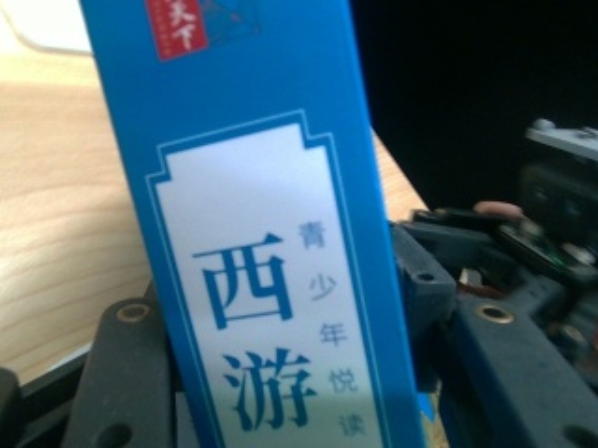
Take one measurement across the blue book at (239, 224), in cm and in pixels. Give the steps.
Real span ≈ 3.4 cm
Opposite edges: (146, 242), (381, 199)
Span in the image = √((381 - 146)² + (242 - 199)²) = 239 px
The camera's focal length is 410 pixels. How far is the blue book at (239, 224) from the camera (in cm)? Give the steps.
Distance from the camera = focal length × real span / span in the image = 410 × 3.4 / 239 = 5.8 cm
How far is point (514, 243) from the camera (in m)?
0.209
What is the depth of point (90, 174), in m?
0.190
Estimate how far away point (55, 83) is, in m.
0.204
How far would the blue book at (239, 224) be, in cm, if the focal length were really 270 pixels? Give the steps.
Distance from the camera = focal length × real span / span in the image = 270 × 3.4 / 239 = 3.8 cm
